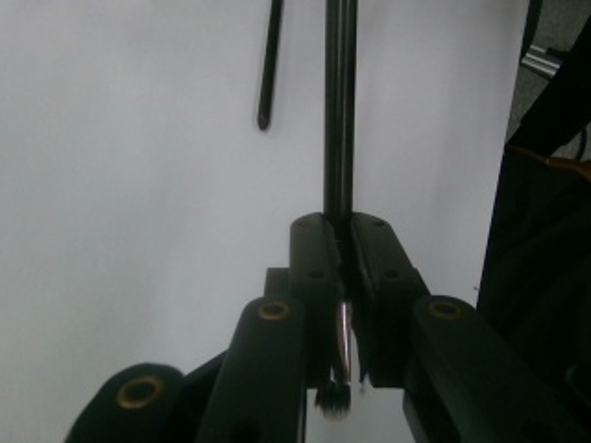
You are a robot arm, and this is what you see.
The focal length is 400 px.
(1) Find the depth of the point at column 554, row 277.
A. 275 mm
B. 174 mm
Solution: A.
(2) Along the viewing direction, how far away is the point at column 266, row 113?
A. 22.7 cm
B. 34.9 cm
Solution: A.
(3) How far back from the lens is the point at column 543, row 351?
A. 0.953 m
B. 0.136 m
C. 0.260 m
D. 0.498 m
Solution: C.
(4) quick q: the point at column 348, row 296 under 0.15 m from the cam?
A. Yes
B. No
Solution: A.
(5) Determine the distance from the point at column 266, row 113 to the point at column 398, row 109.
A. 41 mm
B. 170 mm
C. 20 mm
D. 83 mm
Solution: D.
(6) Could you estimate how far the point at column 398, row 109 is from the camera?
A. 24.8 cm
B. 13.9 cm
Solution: A.
